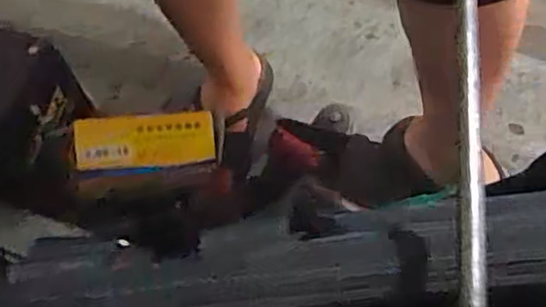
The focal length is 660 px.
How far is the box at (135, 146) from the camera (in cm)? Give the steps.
Edge pixels: (73, 148), (215, 137)
Actual size ≈ 16.2 cm
Size in pixels = √((215 − 73)² + (148 − 137)²) = 142 px
Depth = focal length × actual size / size in pixels = 660 × 16.2 / 142 = 75.3 cm
